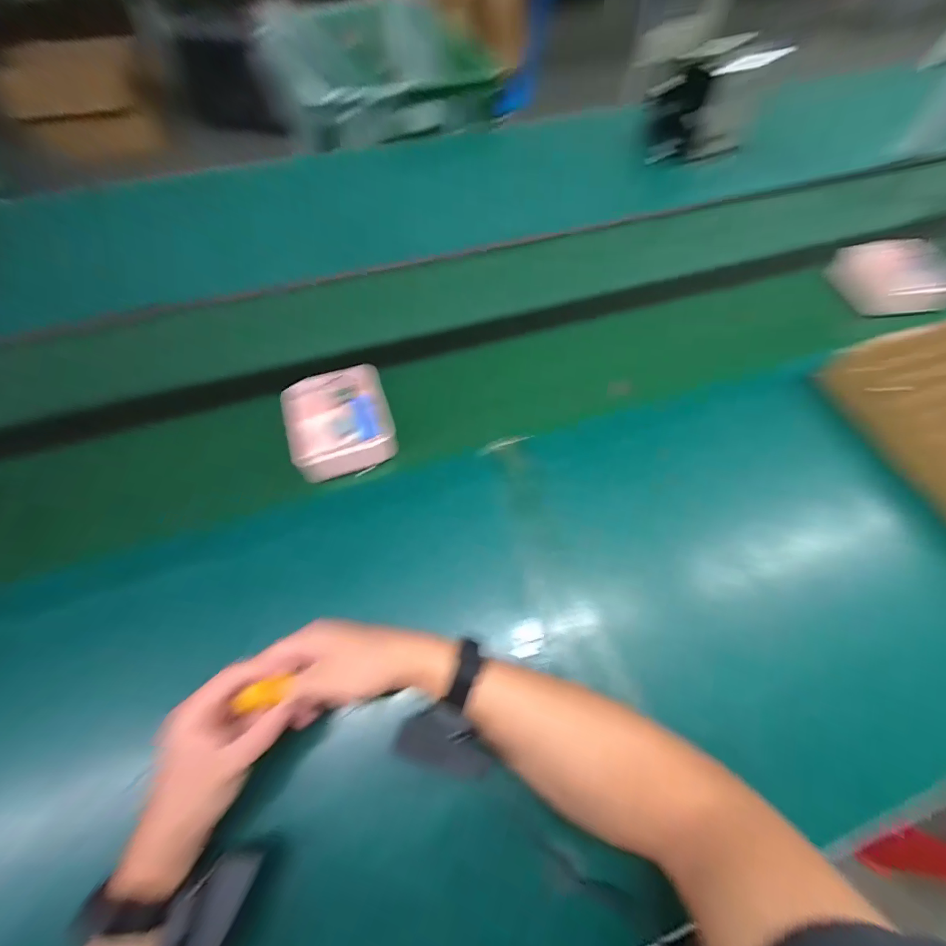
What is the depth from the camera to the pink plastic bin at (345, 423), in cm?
49.3
